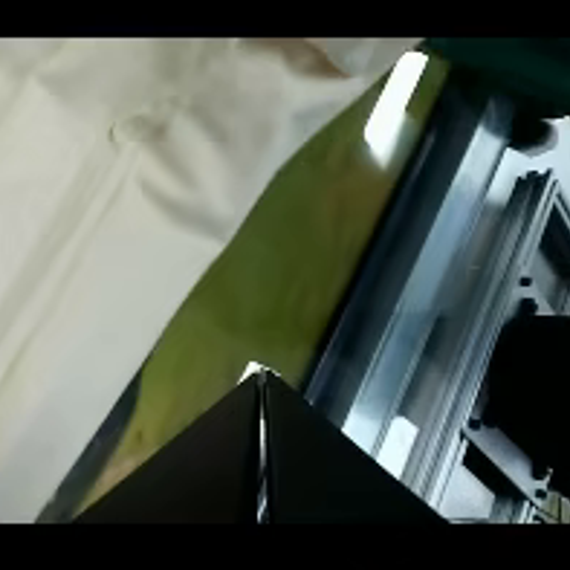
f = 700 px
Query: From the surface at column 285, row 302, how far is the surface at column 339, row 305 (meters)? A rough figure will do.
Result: 0.05m.
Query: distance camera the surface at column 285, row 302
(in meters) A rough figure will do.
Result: 0.43m.
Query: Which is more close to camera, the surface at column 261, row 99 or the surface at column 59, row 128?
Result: The surface at column 59, row 128.
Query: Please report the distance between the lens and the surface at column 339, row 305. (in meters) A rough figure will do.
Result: 0.47m.
